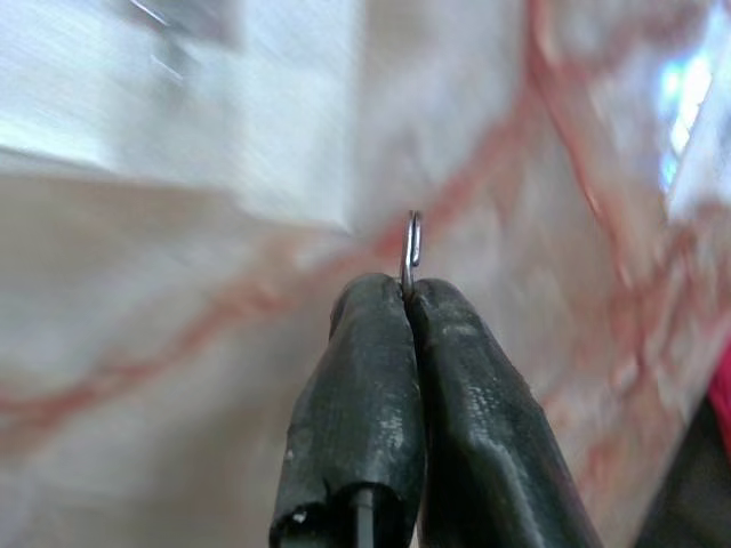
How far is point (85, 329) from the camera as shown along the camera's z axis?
10.9 cm

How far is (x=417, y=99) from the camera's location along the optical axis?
5.47 inches

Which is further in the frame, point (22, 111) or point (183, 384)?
point (183, 384)

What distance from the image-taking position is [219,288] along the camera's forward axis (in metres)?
0.12

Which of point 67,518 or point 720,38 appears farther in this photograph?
point 720,38

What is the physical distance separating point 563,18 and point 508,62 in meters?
0.03

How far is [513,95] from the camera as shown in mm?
164

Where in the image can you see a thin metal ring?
(414, 252)

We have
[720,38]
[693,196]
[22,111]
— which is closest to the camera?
[22,111]

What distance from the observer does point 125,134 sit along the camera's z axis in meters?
0.10

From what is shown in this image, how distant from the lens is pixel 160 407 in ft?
0.41

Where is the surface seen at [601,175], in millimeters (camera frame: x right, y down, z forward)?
(110, -45, 211)

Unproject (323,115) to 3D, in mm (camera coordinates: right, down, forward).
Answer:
(-11, -42, 122)

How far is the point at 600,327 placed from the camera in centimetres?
25.6

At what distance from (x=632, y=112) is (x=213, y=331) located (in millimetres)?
204

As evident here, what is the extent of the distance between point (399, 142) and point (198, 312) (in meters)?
0.08

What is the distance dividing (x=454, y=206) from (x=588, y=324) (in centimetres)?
13.3

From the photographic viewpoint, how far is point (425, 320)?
0.07 meters
